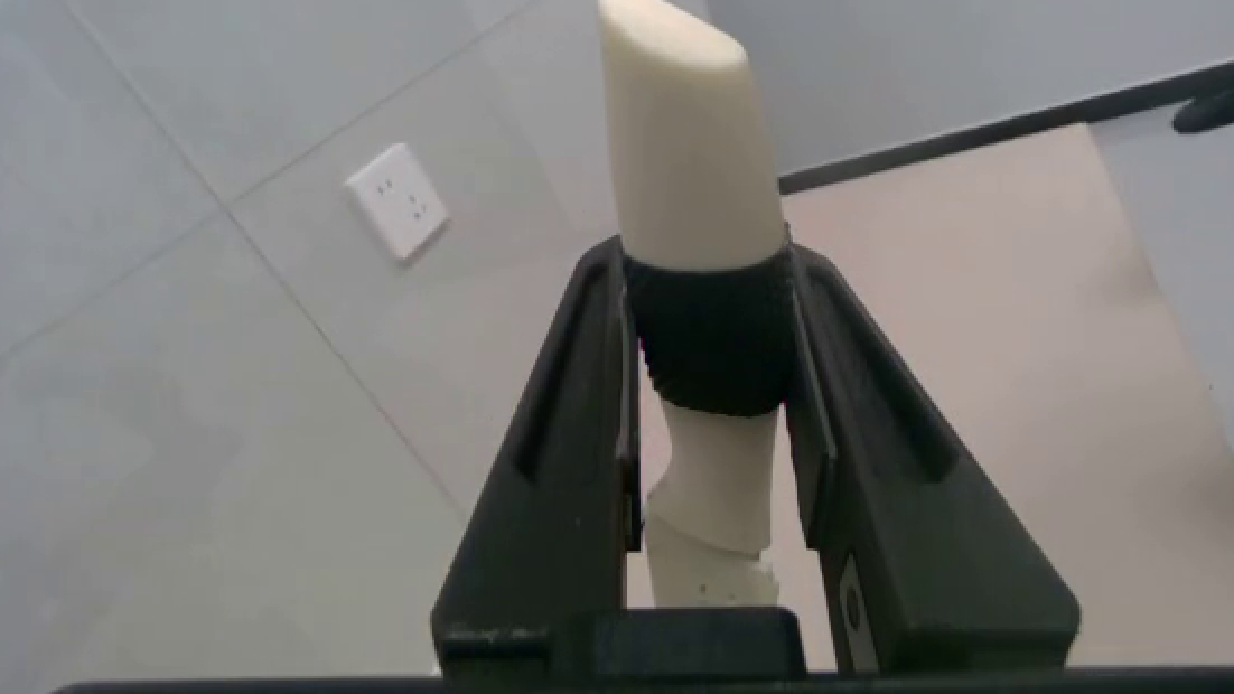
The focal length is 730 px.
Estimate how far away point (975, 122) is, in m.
2.241
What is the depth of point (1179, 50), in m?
2.177
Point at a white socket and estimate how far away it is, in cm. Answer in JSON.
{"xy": [397, 202], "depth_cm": 65.9}
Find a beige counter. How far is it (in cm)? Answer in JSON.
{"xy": [1013, 272], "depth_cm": 75.5}
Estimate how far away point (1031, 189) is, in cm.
86.3
